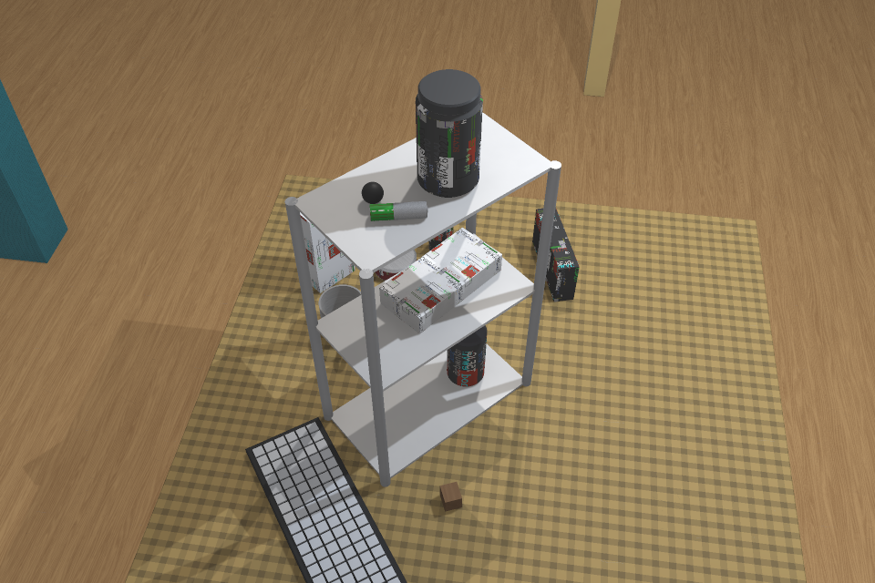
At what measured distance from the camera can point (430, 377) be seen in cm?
151.1

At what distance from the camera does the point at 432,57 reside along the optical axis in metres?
3.445

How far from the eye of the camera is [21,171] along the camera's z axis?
8.226 feet

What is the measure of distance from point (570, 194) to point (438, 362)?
59.81 inches

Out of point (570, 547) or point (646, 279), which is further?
point (646, 279)

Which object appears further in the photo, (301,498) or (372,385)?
(301,498)

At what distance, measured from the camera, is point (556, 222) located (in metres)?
1.643

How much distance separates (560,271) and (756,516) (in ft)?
1.727

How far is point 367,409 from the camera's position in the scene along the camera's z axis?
146.7cm

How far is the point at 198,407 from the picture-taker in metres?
1.476

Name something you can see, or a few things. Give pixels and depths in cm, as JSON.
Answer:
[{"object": "block", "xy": [450, 496], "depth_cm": 133.2}, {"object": "box", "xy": [559, 260], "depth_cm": 157.8}]

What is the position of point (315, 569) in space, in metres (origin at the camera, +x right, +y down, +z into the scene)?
(-0.179, 0.410, 1.269)

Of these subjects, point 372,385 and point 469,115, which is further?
point 372,385

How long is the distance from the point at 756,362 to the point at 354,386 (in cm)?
71.9

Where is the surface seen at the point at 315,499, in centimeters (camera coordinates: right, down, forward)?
(-19.0, 32.6, 134.7)

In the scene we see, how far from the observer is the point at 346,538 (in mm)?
1301

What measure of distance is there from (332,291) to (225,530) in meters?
0.455

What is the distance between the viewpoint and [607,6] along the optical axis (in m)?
2.993
